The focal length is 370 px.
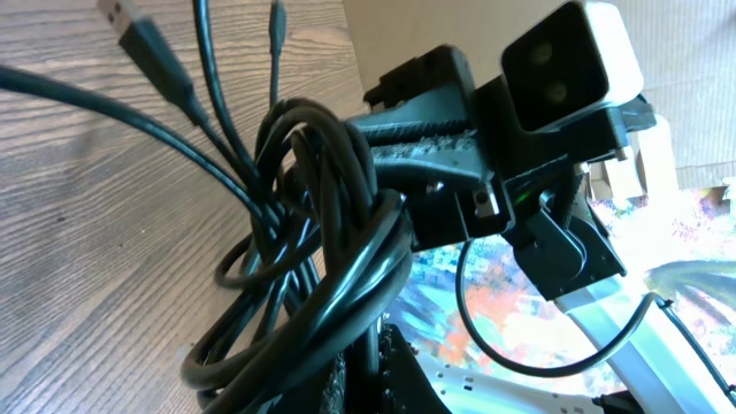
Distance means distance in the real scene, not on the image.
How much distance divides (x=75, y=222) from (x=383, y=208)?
285 mm

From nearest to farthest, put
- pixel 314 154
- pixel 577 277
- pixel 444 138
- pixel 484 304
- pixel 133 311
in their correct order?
pixel 314 154 < pixel 444 138 < pixel 577 277 < pixel 133 311 < pixel 484 304

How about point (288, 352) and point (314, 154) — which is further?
point (314, 154)

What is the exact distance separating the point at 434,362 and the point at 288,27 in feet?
1.661

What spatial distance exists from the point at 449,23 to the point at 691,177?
1.817ft

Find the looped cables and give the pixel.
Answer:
(334, 230)

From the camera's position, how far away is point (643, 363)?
11.29 inches

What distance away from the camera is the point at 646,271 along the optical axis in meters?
0.834

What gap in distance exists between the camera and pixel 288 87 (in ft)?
1.808

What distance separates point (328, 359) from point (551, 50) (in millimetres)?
149

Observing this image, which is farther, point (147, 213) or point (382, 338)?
point (147, 213)

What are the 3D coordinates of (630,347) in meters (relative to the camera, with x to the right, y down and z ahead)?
(0.201, 0.108, 0.284)

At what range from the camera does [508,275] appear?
3.153 ft

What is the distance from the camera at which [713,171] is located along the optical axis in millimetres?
697

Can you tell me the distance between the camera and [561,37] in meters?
0.148

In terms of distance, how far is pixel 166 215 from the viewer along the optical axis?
0.343m

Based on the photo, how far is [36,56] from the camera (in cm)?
25.8

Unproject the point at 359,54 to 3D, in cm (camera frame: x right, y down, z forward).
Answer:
(-2.1, -33.1, 80.8)
